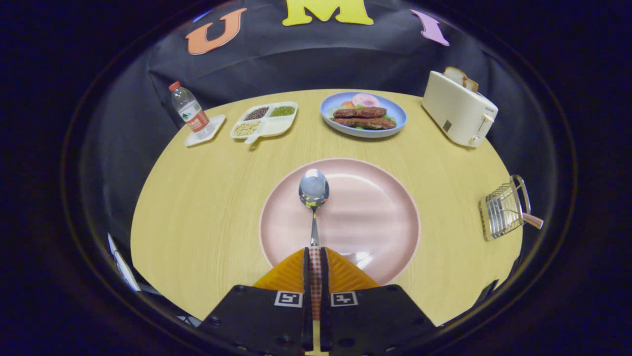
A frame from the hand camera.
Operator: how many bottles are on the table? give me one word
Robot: one
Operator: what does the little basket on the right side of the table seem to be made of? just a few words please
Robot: metal wire
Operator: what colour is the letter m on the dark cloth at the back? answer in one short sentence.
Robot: the letter m is yellow.
Operator: I need to know which of the table at 207,198 and the pink plate at 375,217 is farther from the camera.
Robot: the table
